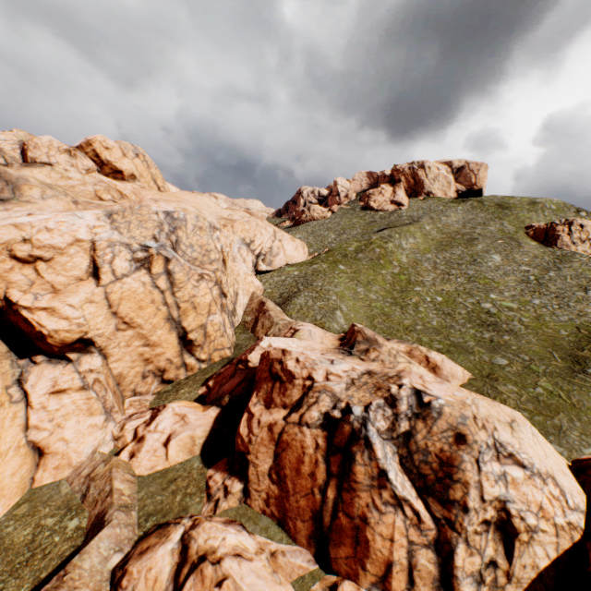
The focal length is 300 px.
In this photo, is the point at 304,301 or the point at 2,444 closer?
the point at 2,444

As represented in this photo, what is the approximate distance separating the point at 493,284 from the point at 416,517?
41.4 meters

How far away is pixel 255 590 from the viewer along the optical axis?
11242 mm

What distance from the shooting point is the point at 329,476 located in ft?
45.9

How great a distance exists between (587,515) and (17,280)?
3241cm

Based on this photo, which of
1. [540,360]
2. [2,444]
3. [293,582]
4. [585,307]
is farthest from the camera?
[585,307]

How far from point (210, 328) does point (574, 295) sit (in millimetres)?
46093

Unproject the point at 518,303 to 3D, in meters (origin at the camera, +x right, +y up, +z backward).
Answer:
(29.10, -1.02, -38.56)

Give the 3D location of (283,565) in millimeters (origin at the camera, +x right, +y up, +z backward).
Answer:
(-537, -11640, -12734)

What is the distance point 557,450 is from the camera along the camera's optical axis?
60.6 feet

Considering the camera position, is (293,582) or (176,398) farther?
(176,398)

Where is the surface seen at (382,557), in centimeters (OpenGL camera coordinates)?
(351, -1053, -1188)

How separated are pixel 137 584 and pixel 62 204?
28.9 m

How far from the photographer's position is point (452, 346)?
31281 mm

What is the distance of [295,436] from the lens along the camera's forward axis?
15.6 m

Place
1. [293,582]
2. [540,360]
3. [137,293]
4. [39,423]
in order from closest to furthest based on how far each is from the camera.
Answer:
[293,582]
[39,423]
[137,293]
[540,360]

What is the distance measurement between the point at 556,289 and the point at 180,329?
48799mm

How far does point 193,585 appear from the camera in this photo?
11406 mm

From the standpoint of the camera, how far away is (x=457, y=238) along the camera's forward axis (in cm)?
6012

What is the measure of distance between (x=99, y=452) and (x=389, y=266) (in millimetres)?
43147

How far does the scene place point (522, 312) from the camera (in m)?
36.4

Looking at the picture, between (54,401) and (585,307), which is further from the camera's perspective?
(585,307)

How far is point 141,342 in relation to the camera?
23344mm
